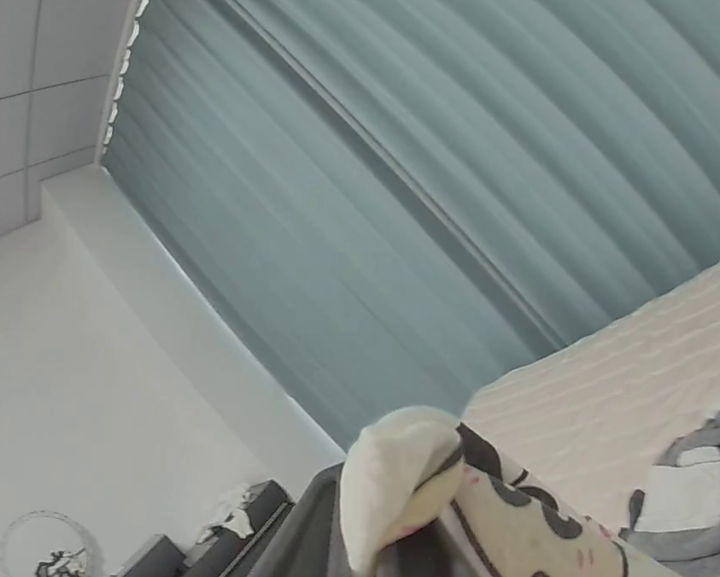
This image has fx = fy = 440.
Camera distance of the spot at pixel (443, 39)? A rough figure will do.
1.3m
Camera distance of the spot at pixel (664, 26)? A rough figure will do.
1.0m
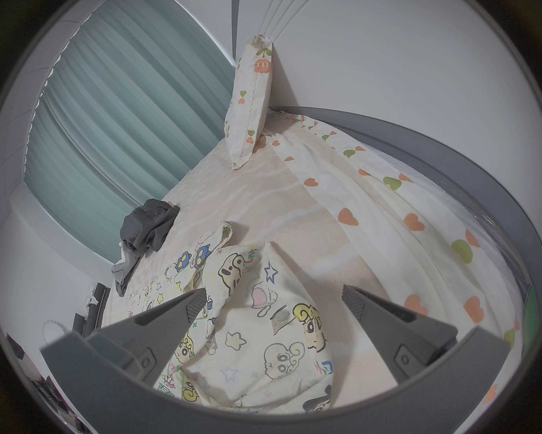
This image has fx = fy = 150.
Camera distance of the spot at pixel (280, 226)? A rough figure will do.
0.2m
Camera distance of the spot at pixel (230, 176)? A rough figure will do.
0.4m
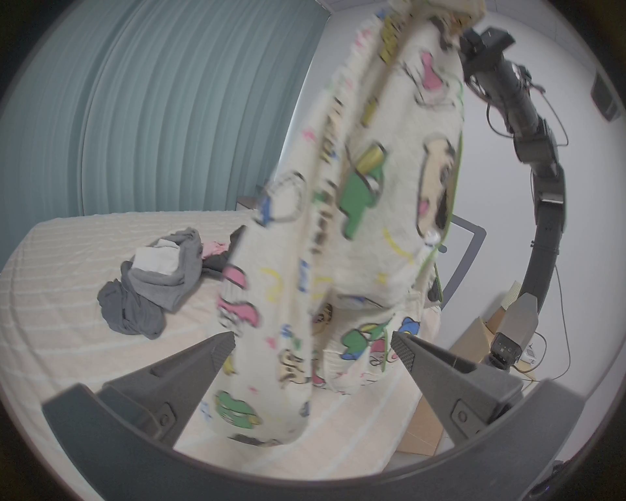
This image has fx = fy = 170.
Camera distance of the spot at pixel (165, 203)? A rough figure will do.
1.0m
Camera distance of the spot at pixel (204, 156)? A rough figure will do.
1.1m
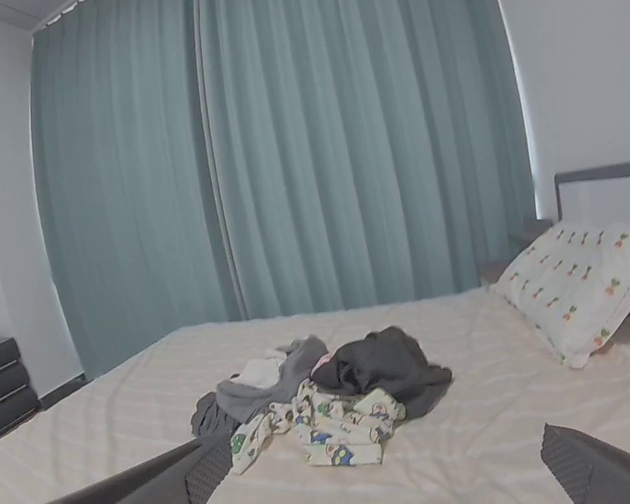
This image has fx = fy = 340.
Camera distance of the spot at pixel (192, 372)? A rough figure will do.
1.1m
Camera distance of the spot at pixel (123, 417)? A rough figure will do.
0.9m
